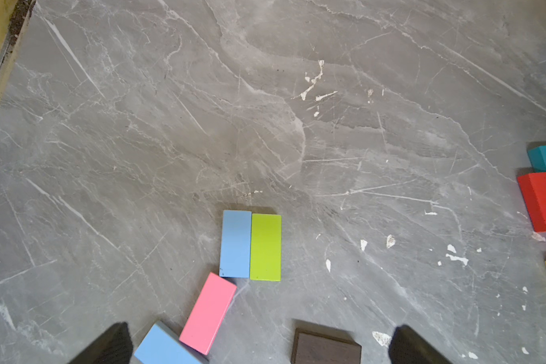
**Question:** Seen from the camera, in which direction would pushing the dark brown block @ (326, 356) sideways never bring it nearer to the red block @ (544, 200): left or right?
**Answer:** left

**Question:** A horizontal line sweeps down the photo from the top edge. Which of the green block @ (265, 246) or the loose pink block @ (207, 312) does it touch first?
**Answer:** the green block

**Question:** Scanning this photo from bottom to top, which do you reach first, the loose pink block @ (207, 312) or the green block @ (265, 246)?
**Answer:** the loose pink block

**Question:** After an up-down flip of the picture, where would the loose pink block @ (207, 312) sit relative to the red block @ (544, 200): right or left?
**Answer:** left

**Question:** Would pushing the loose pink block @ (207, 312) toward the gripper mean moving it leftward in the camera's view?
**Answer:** no

